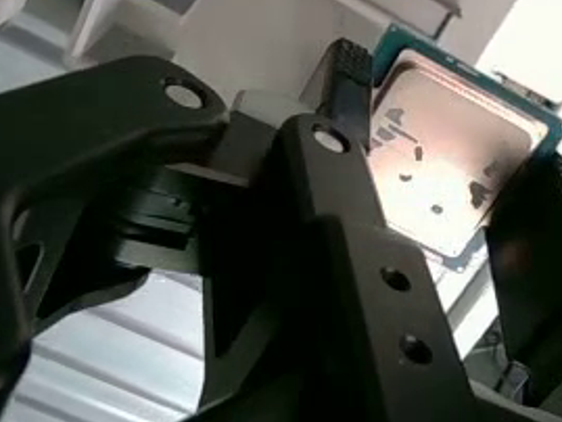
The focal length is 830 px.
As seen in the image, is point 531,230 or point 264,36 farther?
point 264,36

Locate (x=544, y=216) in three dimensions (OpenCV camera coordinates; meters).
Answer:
(0.046, 0.001, 0.140)

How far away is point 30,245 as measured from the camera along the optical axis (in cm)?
9.3

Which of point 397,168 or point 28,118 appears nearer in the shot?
point 28,118

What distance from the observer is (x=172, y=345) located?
1.421ft

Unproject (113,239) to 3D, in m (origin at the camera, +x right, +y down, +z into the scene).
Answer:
(-0.021, 0.004, 0.108)

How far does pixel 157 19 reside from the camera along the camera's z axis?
0.338 metres

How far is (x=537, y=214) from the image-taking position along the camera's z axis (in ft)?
0.465

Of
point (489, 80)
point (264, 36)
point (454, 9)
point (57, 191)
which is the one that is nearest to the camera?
point (57, 191)

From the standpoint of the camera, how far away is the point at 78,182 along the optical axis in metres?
0.092

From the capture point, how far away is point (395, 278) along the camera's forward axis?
0.090m

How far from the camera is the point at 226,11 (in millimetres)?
333

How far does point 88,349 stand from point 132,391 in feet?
0.110

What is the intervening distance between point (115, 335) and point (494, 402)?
1.198 feet

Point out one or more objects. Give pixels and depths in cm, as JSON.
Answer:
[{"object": "cpu", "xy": [456, 143], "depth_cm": 14.6}]

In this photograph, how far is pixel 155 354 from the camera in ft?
1.433

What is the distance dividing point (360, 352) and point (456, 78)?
0.254ft
